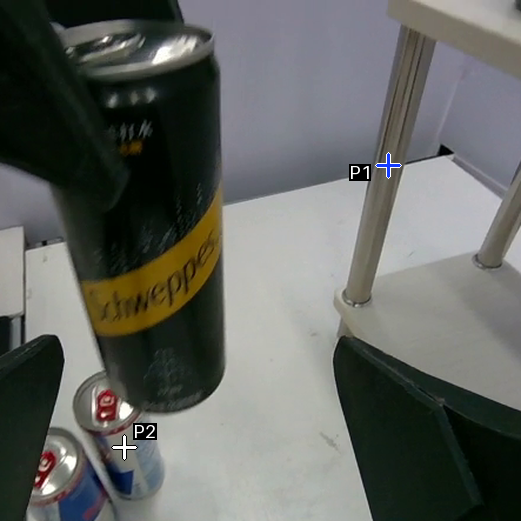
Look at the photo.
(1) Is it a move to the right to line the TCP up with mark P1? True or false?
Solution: True.
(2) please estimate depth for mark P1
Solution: 36.0 cm.
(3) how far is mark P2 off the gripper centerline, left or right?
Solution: Left by 5.3 cm.
